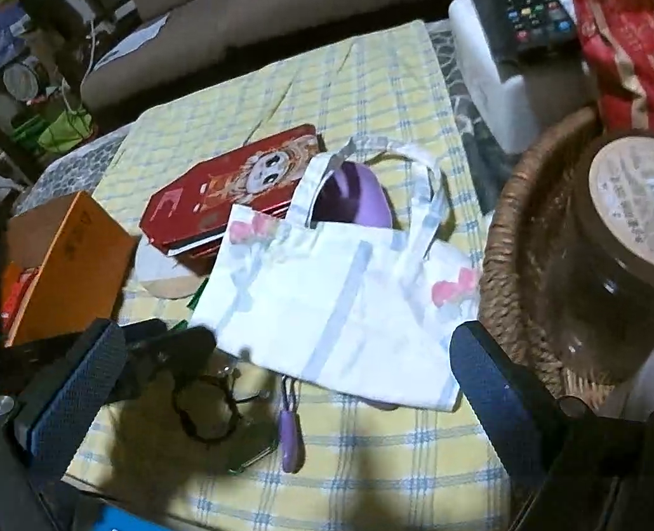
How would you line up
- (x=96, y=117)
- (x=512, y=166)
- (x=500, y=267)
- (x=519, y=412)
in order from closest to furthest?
(x=519, y=412)
(x=500, y=267)
(x=512, y=166)
(x=96, y=117)

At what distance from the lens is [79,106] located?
1.23 meters

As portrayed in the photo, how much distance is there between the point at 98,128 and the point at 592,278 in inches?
61.73

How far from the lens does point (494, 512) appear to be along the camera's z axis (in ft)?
0.56

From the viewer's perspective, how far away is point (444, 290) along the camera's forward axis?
250mm

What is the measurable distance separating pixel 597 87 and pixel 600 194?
0.10 meters

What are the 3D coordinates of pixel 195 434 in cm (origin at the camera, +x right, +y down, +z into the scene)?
(-9.3, 12.9, 26.3)

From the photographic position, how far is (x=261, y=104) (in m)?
0.49

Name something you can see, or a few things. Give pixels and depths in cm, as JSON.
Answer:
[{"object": "wicker basket", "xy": [529, 207], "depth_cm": 20.5}, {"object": "bag", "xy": [338, 302], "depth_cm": 25.6}]

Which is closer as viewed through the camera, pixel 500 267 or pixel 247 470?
pixel 500 267

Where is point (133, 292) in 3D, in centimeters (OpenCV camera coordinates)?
(-19.8, 3.3, 37.2)

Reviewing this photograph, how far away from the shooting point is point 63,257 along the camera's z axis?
30.3cm

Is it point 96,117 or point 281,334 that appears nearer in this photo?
point 281,334

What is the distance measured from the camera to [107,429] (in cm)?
28.6

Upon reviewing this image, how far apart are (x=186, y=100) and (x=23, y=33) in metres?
1.67

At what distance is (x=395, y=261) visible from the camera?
262 mm

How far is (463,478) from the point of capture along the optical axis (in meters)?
0.19

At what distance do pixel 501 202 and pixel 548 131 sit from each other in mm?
74
